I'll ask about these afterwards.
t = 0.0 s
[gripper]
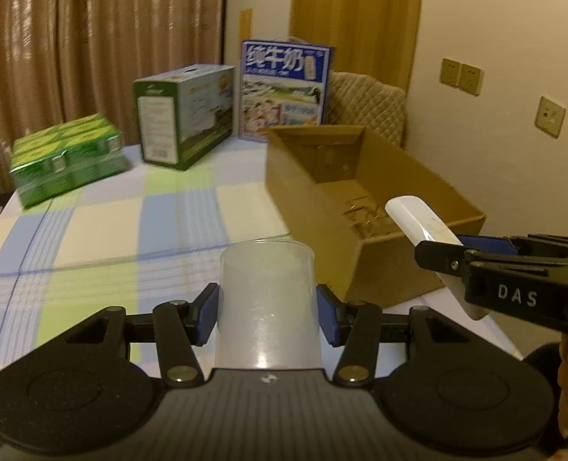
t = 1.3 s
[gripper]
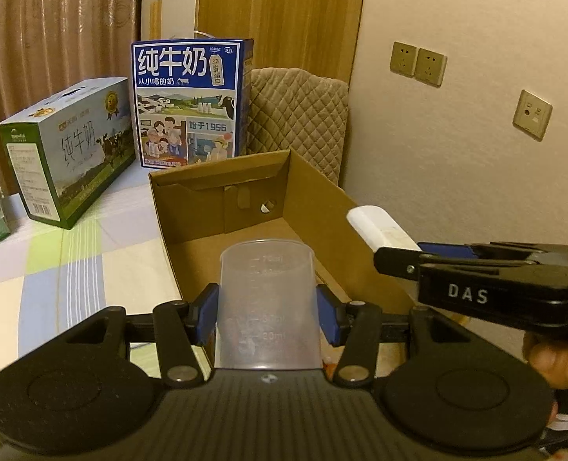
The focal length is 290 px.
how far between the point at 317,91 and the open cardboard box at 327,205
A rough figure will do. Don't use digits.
forty-seven centimetres
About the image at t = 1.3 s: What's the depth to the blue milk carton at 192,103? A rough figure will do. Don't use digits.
forty-nine centimetres
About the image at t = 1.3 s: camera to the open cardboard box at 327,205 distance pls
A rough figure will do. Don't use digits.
thirty-eight centimetres
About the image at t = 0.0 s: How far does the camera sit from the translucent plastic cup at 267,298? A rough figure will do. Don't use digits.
thirteen centimetres
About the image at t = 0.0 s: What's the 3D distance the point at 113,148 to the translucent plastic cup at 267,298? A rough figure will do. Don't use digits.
fifty-eight centimetres
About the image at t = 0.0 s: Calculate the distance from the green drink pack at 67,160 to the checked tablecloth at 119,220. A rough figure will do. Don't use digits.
twenty centimetres
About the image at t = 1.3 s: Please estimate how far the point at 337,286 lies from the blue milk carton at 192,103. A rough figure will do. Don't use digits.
forty-one centimetres
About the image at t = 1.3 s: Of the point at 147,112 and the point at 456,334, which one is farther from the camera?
the point at 147,112
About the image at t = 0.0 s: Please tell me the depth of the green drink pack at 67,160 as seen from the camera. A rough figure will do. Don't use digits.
forty-six centimetres
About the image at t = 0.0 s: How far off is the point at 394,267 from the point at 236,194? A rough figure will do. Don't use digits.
thirty-five centimetres
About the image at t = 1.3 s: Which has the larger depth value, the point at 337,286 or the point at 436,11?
the point at 436,11
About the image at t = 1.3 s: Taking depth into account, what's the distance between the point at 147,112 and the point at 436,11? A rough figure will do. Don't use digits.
seventy-four centimetres
